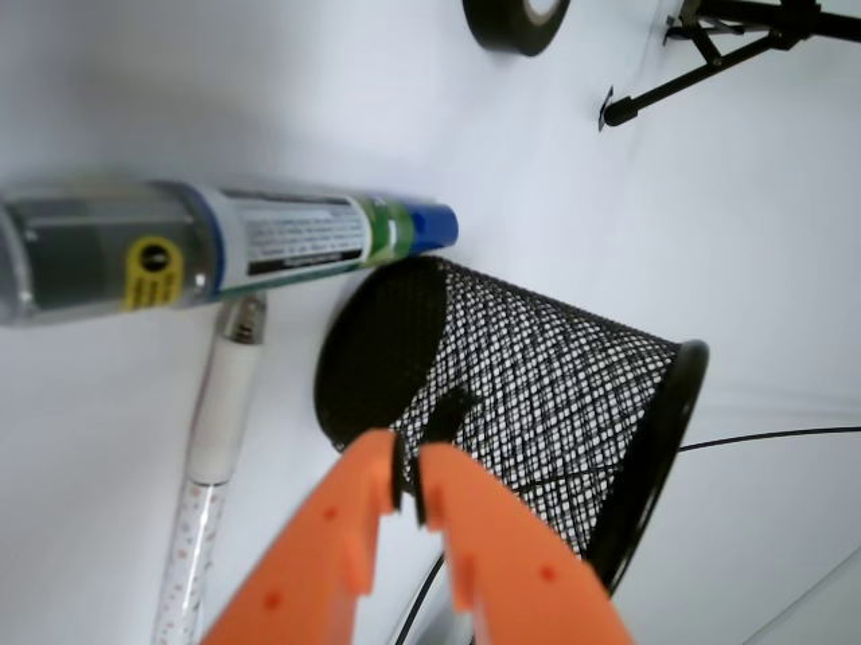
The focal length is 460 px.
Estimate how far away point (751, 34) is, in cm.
36.9
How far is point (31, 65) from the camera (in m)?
0.064
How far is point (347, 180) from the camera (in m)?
0.130
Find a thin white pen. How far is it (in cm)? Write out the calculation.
Location: (217, 445)
Opposite edges: (184, 463), (231, 473)
Apparent span = √((231 - 184)² + (473 - 463)²) = 48 px
Actual span ≈ 1.2 cm
Depth = focal length × actual span / apparent span = 460 × 1.2 / 48 = 11.5 cm
